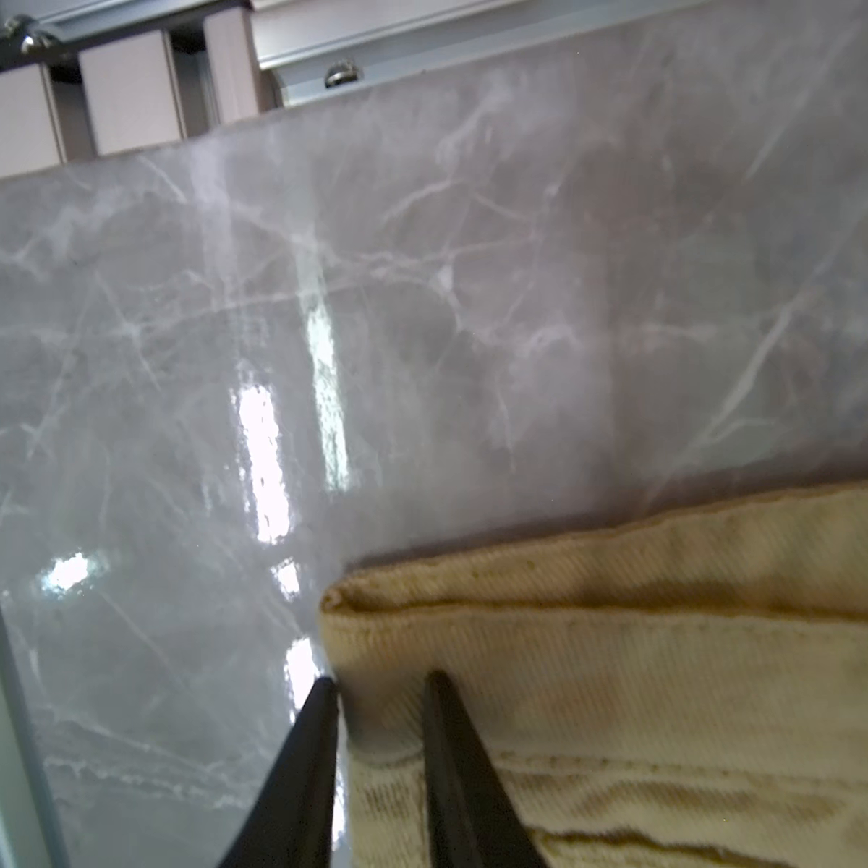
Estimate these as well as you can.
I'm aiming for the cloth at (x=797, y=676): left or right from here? Right!
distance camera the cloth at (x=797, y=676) It's roughly 0.08 metres from the lens.
